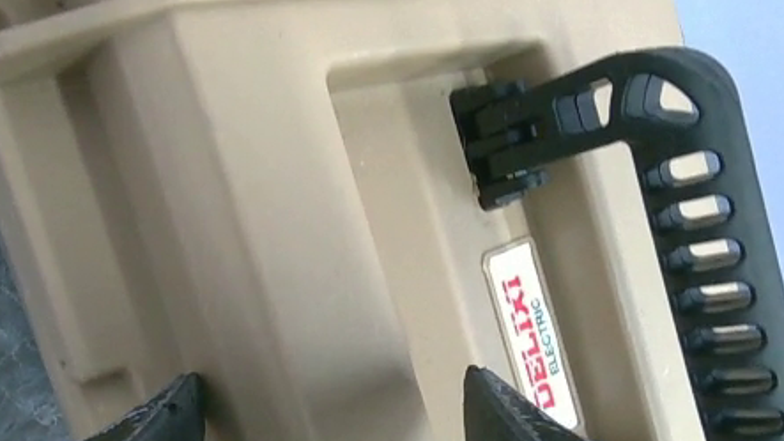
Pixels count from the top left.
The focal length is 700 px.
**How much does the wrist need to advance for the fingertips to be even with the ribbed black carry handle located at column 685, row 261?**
Approximately 1.2 in.

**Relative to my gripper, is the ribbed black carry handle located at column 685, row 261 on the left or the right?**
Should be right.

